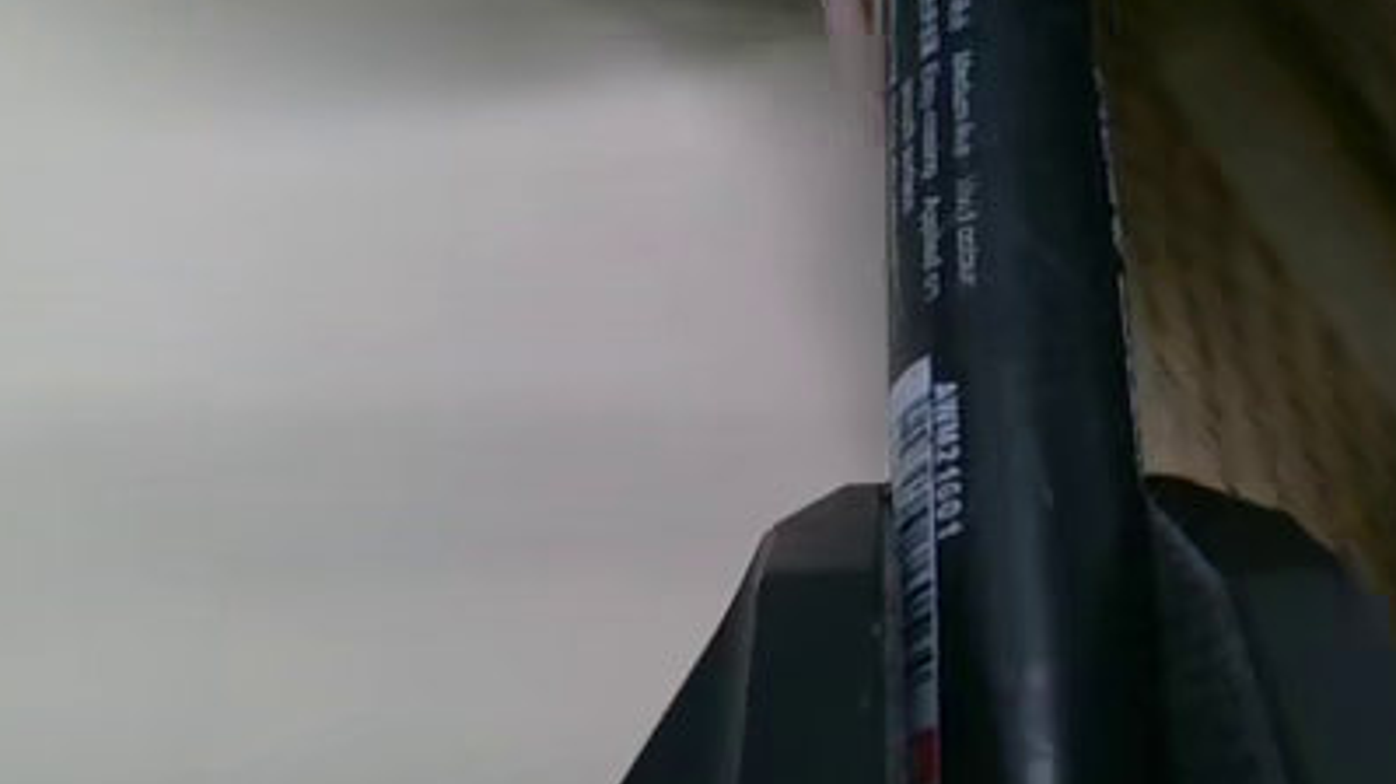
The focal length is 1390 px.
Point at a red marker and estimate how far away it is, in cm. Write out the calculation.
Position in the image: (988, 288)
Edge pixels: (889, 327), (1119, 312)
Size in pixels = √((1119 − 889)² + (327 − 312)²) = 230 px
Physical size ≈ 1.7 cm
Distance = focal length × physical size ÷ size in pixels = 1390 × 1.7 ÷ 230 = 10.3 cm
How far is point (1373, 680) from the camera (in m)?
0.07
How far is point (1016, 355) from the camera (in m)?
0.10
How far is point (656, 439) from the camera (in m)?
0.14
